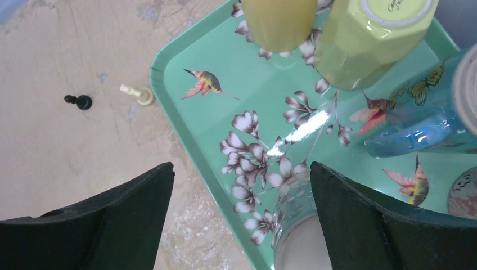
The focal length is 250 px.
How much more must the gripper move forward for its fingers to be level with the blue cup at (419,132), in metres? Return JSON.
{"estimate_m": 0.042}
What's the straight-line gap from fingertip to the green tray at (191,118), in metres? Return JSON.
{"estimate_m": 0.183}
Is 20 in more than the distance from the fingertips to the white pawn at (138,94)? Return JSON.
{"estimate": true}
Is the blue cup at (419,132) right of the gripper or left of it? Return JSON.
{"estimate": "right"}
